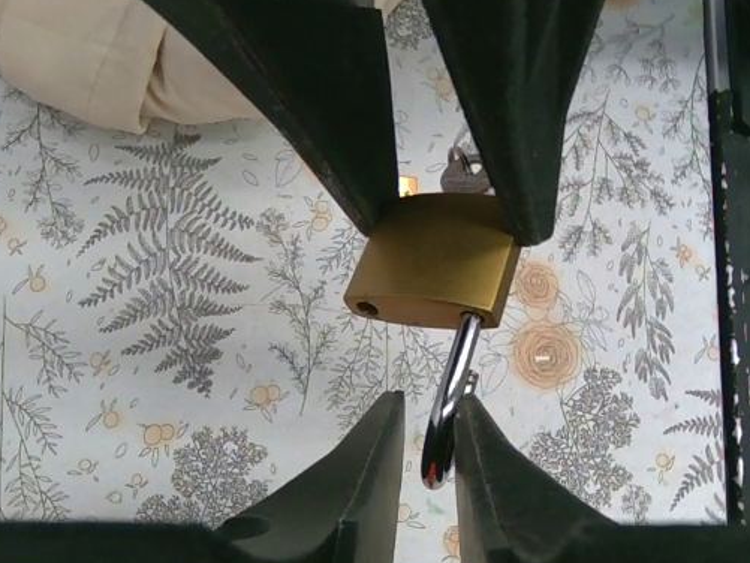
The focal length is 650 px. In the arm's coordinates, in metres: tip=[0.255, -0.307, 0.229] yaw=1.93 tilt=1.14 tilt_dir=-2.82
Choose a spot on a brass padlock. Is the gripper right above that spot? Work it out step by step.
Brass padlock: pixel (437, 262)
Spot straight below the gripper: (403, 460)
Offset right in the image ≈ 0.000 m
Offset up in the image ≈ 0.030 m
Image right, in the arm's axes = (cos(yaw), sin(yaw)) = (cos(1.93), sin(1.93)) = (-0.352, 0.936)
Image up, in the arm's axes = (-sin(yaw), cos(yaw)) = (-0.936, -0.352)
Move = offset right · image right + offset up · image up = 0.000 · (-0.352, 0.936) + 0.030 · (-0.936, -0.352) = (-0.028, -0.011) m
New position = tip + move = (0.255, -0.307) + (-0.028, -0.011) = (0.227, -0.318) m
Length of the move = √((-0.028)² + (-0.011)²) = 0.030 m
Lined up (within 0.02 m)? 0.030 ≥ 0.02, so no
